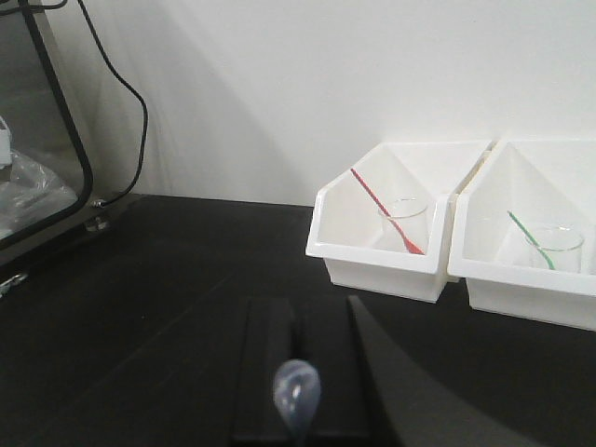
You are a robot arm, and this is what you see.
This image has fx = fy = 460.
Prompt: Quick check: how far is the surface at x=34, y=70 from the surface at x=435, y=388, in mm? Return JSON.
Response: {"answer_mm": 881}

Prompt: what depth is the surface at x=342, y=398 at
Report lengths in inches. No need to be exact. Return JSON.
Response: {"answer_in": 3}

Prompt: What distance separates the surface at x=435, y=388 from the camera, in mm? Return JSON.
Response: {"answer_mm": 79}

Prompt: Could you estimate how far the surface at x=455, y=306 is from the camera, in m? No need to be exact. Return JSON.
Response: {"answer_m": 0.47}

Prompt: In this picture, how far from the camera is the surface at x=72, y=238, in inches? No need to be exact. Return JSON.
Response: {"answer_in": 33}

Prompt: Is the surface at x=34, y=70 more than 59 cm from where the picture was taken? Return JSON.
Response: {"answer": true}

